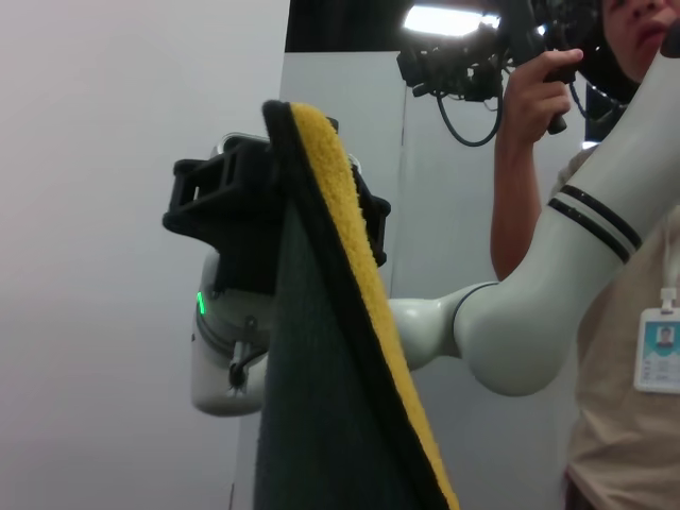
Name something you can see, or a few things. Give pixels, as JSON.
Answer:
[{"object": "towel", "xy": [350, 319]}, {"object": "person", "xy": [627, 319]}]

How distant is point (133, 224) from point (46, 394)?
22.1cm

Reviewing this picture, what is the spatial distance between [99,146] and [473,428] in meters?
0.84

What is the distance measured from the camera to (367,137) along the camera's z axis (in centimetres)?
142.1

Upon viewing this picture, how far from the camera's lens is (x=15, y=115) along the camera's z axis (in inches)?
31.52

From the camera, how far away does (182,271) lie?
2.642ft

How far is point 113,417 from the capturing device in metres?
0.75

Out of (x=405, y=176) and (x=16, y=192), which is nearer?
(x=16, y=192)

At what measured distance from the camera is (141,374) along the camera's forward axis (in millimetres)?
770

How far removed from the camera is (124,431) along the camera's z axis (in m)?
0.75

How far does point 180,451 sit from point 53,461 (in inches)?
5.40

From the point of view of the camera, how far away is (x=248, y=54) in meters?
0.88

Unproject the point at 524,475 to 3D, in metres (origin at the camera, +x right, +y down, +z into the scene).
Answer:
(0.361, 0.411, 1.233)

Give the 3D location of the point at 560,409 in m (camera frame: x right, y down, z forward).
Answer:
(0.441, 0.294, 1.265)

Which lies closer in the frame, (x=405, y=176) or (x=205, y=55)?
(x=205, y=55)

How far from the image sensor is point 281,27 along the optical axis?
0.90 metres

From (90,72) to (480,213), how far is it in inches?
33.44

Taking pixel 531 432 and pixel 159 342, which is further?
pixel 531 432
